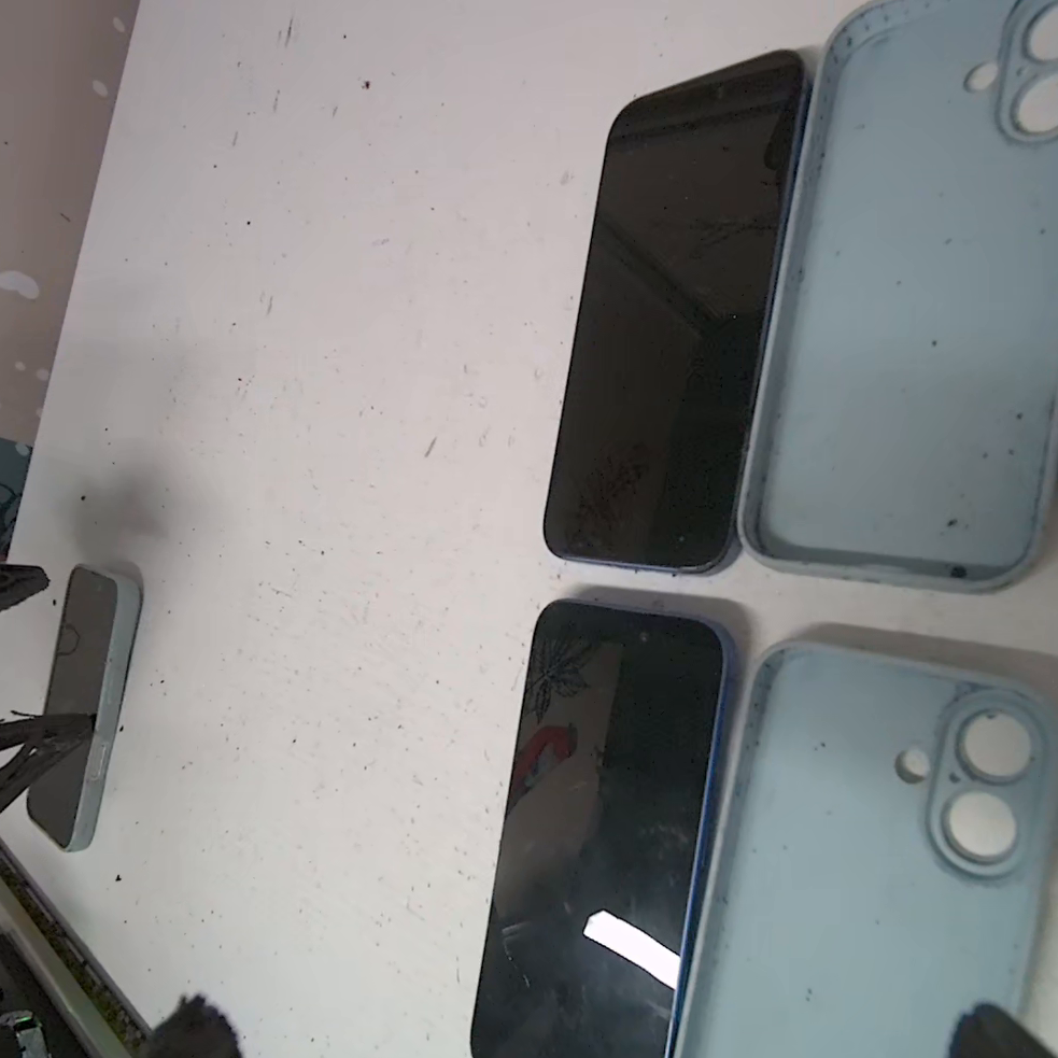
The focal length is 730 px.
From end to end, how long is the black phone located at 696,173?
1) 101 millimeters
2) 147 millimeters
2
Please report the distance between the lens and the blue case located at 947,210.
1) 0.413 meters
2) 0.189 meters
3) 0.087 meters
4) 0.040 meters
2
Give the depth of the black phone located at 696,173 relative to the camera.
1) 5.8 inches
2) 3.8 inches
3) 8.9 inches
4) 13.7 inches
3
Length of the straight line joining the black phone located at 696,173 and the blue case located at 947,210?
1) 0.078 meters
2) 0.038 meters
1
